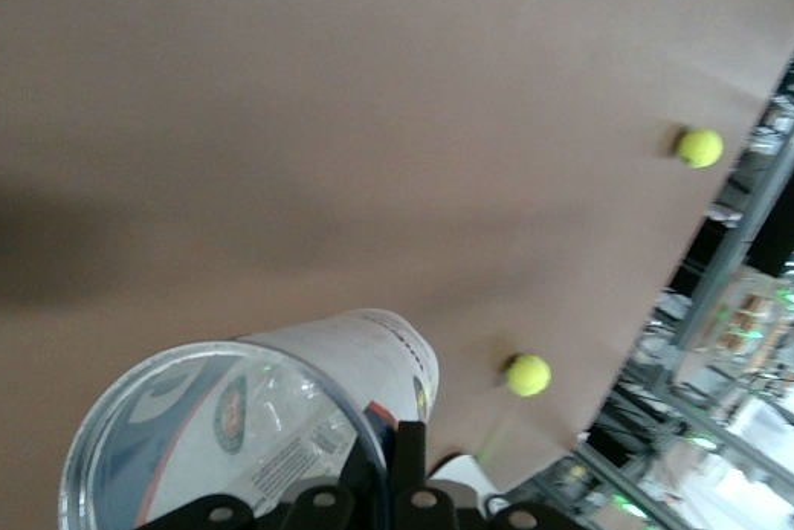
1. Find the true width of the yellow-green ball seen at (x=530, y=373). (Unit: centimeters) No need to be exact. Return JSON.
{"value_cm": 7}
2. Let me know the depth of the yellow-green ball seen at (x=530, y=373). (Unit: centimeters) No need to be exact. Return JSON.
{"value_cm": 97}
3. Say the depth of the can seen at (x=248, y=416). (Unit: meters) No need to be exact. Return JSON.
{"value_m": 0.22}
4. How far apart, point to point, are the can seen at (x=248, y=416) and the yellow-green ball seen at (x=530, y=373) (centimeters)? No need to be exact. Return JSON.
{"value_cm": 80}
